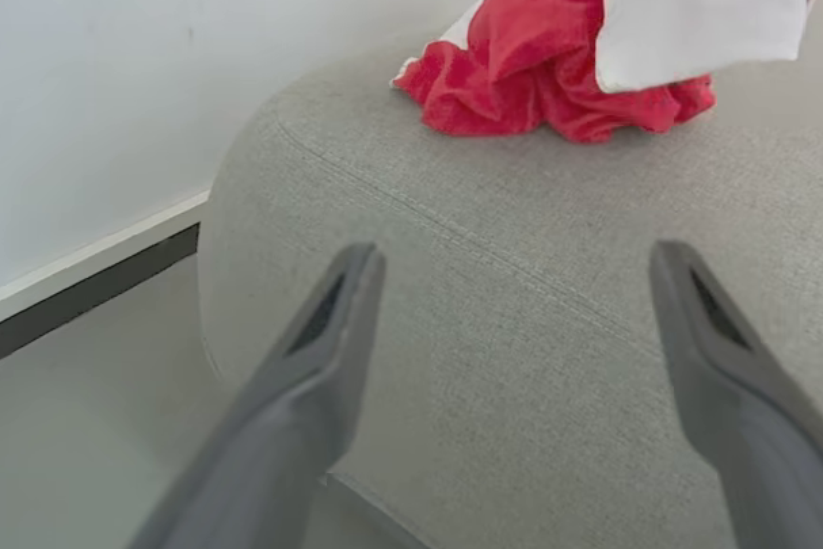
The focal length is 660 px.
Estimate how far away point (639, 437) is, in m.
0.320
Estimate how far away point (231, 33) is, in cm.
64.7
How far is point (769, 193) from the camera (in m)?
0.401
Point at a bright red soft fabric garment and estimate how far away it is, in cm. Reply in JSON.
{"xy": [496, 83], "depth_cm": 36.9}
